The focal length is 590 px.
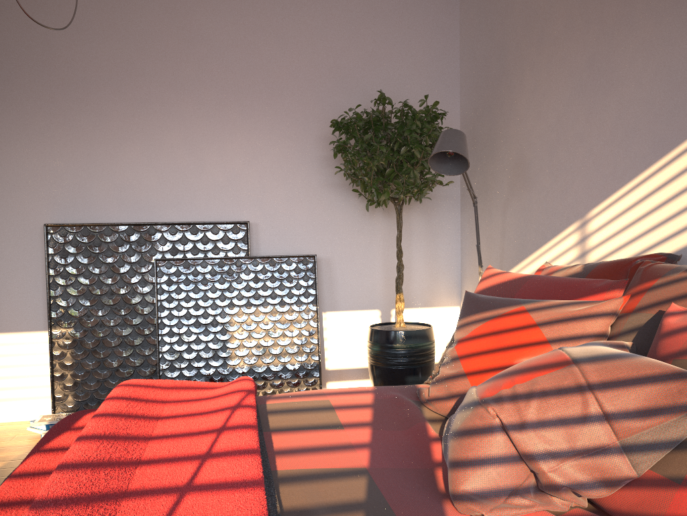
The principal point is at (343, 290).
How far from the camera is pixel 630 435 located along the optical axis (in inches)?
47.3

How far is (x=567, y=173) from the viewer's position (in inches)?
114

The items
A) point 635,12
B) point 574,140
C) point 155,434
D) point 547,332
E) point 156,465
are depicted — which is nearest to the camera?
point 156,465

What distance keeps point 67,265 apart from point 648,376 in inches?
134

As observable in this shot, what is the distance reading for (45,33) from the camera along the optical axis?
3.65 meters

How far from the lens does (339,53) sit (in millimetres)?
3995

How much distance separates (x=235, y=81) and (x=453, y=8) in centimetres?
160

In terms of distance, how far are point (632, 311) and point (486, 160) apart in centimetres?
213

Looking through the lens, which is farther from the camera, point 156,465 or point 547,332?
point 547,332

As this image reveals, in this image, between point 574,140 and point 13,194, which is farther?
point 13,194

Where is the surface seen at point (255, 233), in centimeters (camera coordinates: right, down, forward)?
(-59, -38, 398)

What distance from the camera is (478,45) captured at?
385cm

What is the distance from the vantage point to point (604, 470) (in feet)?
4.00

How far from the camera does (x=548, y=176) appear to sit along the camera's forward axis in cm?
306

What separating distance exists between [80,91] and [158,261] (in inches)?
45.8

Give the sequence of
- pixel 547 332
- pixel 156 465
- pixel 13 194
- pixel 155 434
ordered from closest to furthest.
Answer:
pixel 156 465
pixel 155 434
pixel 547 332
pixel 13 194

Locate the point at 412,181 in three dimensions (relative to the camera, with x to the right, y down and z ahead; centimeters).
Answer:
(42, -66, 356)

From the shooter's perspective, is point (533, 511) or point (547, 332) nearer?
point (533, 511)

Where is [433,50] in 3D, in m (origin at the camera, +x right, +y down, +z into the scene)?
(0.62, -1.66, 4.11)

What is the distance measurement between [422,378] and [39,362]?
2.43 m

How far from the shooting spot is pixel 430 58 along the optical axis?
4.11 metres

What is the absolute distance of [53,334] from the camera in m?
3.67

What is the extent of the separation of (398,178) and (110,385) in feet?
7.31
